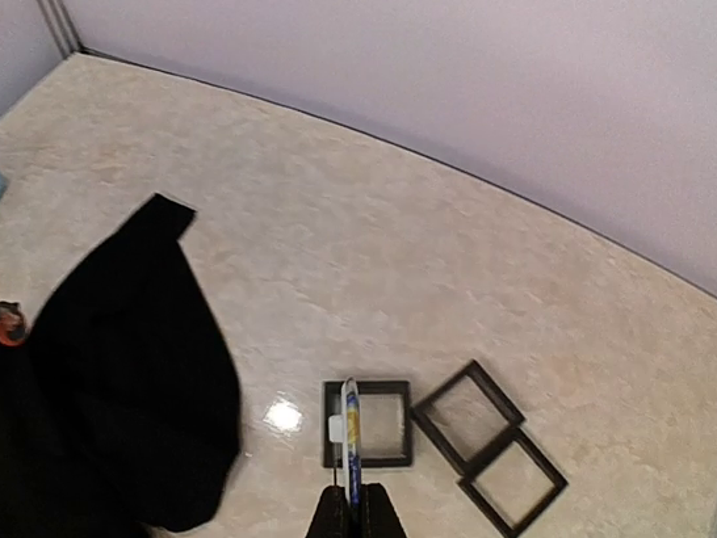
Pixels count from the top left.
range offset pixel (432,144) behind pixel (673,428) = 16 centimetres
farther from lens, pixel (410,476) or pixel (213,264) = pixel (213,264)
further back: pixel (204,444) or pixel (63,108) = pixel (63,108)
